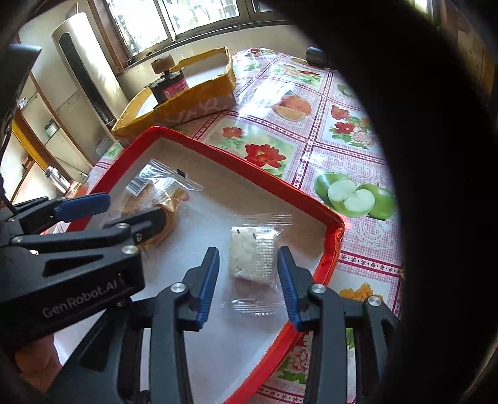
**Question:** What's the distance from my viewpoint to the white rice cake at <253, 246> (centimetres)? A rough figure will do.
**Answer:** 12

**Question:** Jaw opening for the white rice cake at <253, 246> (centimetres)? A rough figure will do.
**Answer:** 3

